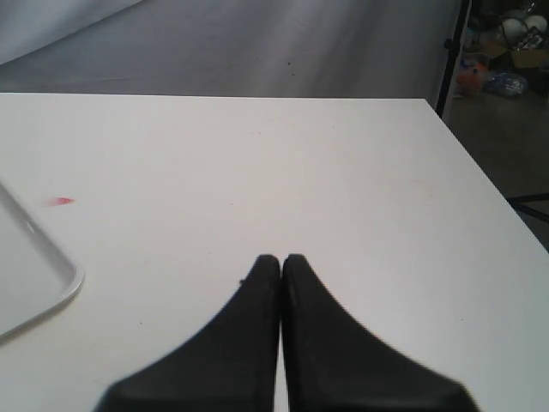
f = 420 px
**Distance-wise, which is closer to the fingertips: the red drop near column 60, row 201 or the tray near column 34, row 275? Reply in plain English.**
The tray is the nearer one.

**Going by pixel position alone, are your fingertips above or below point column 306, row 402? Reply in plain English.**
In the picture, the fingertips are above point column 306, row 402.

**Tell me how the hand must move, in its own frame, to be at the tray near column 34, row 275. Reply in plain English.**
Measured from the fingertips in the gripper frame, the tray near column 34, row 275 lies 21.1 cm to the left, 13.0 cm down and 23.1 cm forward.

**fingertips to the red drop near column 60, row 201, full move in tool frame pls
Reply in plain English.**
Shift 23.4 cm to the left, 10.3 cm down and 34.1 cm forward.

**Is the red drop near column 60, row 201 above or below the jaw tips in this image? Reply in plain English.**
In the image, the red drop near column 60, row 201 is above the jaw tips.

